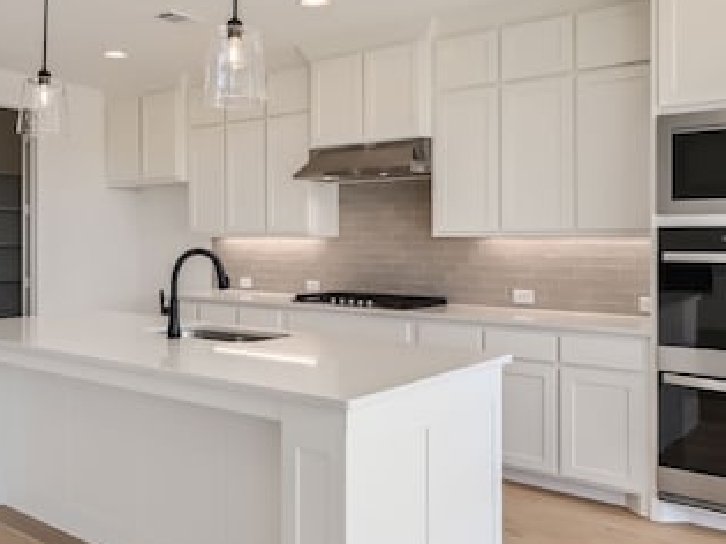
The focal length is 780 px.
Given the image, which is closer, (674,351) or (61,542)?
(61,542)

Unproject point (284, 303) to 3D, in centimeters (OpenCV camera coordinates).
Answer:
(-53, 20, 508)

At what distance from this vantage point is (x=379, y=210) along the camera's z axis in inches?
210

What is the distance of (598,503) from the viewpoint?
407 cm

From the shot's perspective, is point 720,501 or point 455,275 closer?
point 720,501

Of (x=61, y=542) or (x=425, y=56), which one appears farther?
(x=425, y=56)

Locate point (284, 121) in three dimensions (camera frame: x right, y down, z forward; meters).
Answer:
(-0.56, -1.05, 5.36)

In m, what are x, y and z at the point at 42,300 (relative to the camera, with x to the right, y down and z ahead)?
(-2.55, 0.23, 5.86)

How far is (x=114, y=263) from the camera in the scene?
640cm

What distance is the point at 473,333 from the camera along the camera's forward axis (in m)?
4.30

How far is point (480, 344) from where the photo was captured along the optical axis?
4289 mm

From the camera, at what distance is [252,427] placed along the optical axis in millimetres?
2545

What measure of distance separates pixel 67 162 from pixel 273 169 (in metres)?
1.86

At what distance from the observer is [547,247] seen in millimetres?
4694

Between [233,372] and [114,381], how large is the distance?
499mm

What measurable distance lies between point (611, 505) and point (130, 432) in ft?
7.86

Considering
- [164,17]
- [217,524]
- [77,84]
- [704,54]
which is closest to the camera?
[217,524]

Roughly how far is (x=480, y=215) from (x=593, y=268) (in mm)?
666

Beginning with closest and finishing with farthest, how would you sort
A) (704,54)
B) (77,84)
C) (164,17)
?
(704,54), (164,17), (77,84)

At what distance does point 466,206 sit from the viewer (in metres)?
4.60

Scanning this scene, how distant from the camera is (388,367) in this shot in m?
2.50

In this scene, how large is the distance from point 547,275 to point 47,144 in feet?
12.7

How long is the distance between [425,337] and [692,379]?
1299 millimetres
